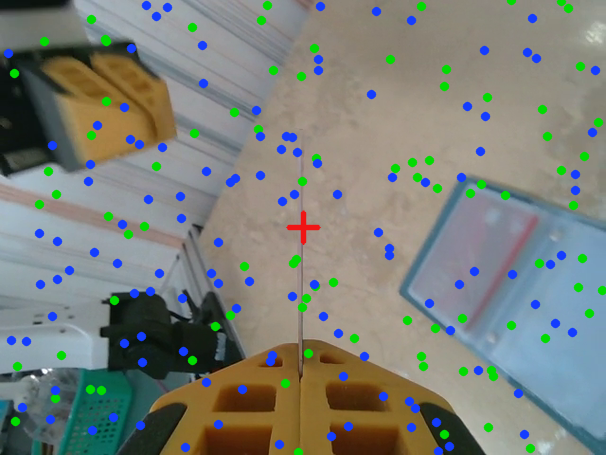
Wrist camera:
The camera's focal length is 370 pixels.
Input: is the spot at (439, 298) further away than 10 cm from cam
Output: yep
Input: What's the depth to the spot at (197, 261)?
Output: about 68 cm
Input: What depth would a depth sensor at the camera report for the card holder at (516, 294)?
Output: about 23 cm
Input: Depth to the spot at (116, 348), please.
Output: about 40 cm
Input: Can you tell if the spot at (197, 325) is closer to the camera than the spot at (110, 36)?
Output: yep
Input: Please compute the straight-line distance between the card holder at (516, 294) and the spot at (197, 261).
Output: about 56 cm
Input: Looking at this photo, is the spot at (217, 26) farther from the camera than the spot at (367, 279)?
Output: yep
